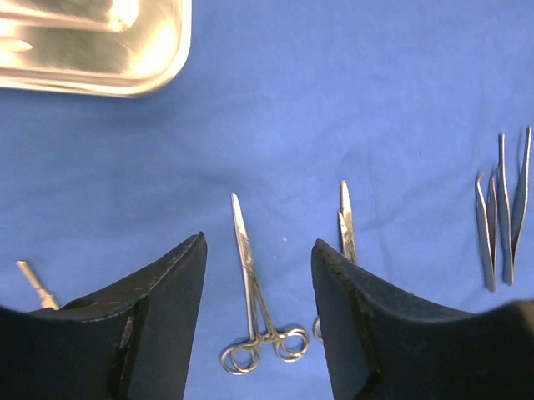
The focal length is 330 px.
depth of the thin metal instrument at pixel (273, 337): 26.3 cm
the thin metal instrument at pixel (273, 337) lateral displacement: Right by 1.2 cm
